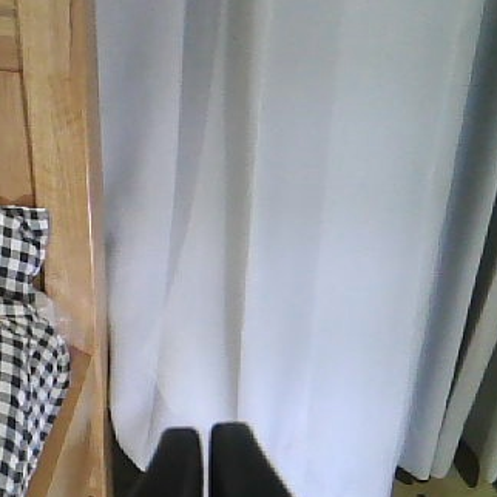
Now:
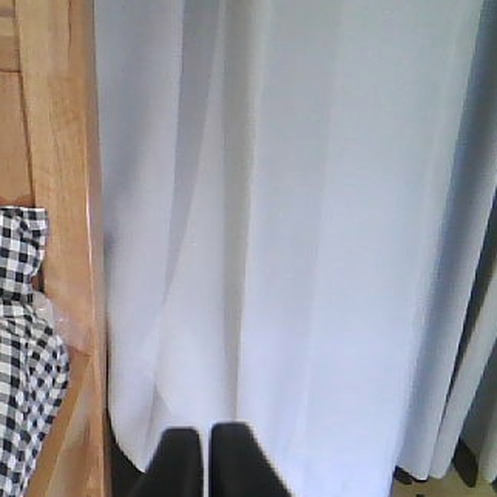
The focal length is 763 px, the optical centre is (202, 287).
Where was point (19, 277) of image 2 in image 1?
[20, 276]
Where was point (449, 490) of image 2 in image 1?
[450, 490]
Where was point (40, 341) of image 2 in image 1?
[42, 341]
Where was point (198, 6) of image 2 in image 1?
[199, 6]
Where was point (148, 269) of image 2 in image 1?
[150, 269]
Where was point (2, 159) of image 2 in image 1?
[3, 159]
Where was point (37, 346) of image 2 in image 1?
[39, 346]
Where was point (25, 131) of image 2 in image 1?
[26, 131]
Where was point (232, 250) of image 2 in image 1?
[233, 250]
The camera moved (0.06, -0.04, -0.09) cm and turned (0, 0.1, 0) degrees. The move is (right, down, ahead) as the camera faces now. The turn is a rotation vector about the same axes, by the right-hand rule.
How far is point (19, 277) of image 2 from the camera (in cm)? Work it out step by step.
In image 1: (20, 276)
Lens distortion: small
Without the rotation = (20, 276) rotated by (0, -0.1, 0) degrees = (19, 276)
Disparity in y = 276 - 277 = -1 px, too small to triangulate
Depth by eye: about 85.0 cm
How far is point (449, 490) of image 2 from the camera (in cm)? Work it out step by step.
In image 1: (450, 490)
Lens distortion: small
Without the rotation = (450, 490) rotated by (0, -0.1, 0) degrees = (449, 490)
Disparity in x = 449 - 449 = 0 px, too small to triangulate
Depth by eye: about 134.6 cm
